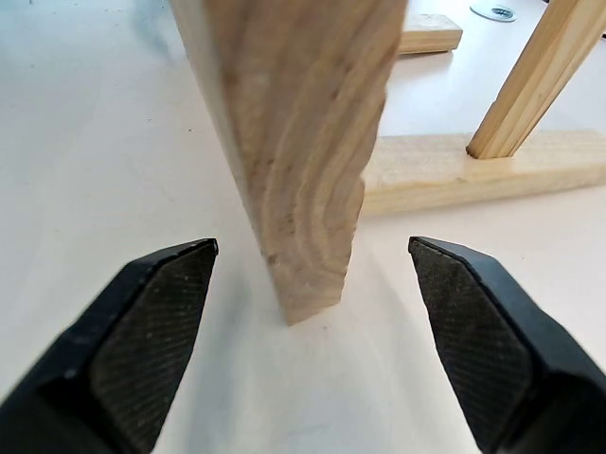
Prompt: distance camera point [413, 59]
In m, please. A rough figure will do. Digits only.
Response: 0.27

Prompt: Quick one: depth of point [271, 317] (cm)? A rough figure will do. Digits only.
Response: 12

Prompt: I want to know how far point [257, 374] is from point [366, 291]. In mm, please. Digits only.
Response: 58

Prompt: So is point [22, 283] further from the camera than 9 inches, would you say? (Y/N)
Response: N

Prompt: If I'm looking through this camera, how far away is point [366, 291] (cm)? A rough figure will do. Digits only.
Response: 13

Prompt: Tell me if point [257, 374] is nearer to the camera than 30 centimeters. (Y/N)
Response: Y

